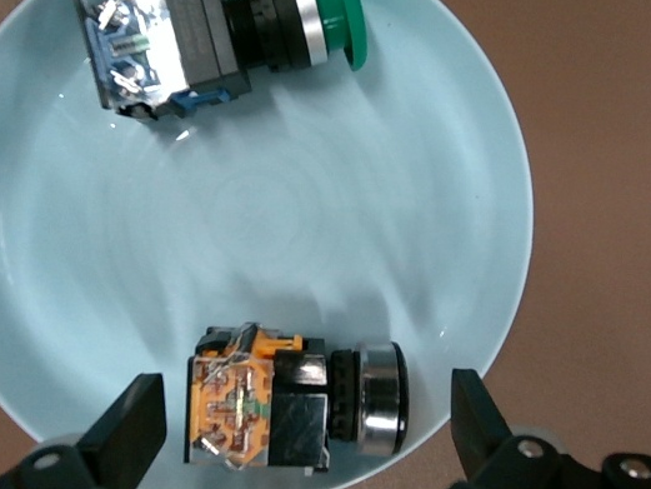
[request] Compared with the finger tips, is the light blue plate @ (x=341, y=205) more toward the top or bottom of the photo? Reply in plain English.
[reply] The light blue plate @ (x=341, y=205) is nearer the top of the photo than the finger tips.
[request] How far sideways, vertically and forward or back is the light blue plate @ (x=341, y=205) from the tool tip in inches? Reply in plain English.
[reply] Roughly 0.4 inches to the right, 2.3 inches up and 0.5 inches forward.
